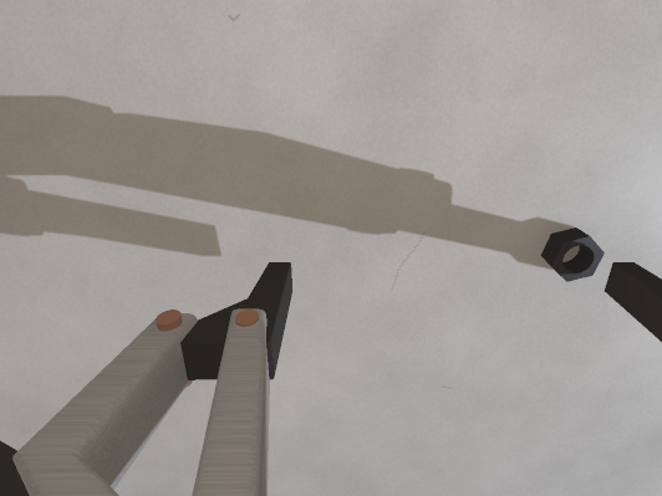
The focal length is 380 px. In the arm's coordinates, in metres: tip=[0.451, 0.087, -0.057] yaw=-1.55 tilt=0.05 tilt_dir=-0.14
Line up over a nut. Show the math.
Nut: at (576, 264)
Where the gripper would land: (439, 256)
Error right in the picture ≈ 0.040 m
Error up in the picture ≈ -0.002 m
Picture right, in the arm's axes = (cos(yaw), sin(yaw)) = (cos(-1.55), sin(-1.55)) = (0.021, -1.000)
Picture up, in the arm's axes = (-sin(yaw), cos(yaw)) = (1.000, 0.021)
Move = error right * picture right + error up * picture up = 0.040 * (0.021, -1.000) + (-0.002) * (1.000, 0.021) = (-0.001, -0.040) m
Target = tip + move = (0.451, 0.087) + (-0.001, -0.040) = (0.450, 0.047) m
Length of the move = sqrt((-0.001)^2 + (-0.040)^2) = 0.040 m
Already lined up (within 0.02 m)? 0.040 >= 0.02, so no
